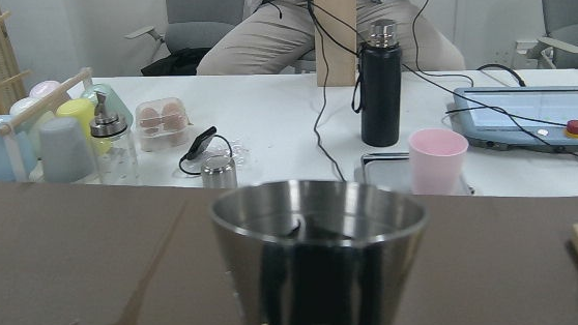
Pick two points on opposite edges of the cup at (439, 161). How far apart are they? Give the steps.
Physical size: about 6.7 cm
Opposite edges: (409, 161), (463, 161)
Size in the image = 463 - 409 = 54 px
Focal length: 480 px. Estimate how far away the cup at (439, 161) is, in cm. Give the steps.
Distance = focal length * physical size / size in the image = 480 * 6.7 / 54 = 59.6 cm
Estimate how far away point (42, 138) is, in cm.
69.0
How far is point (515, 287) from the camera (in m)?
0.433
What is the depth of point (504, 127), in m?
0.848
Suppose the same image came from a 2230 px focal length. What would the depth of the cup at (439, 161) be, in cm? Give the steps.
Distance = focal length * physical size / size in the image = 2230 * 6.7 / 54 = 276.7 cm
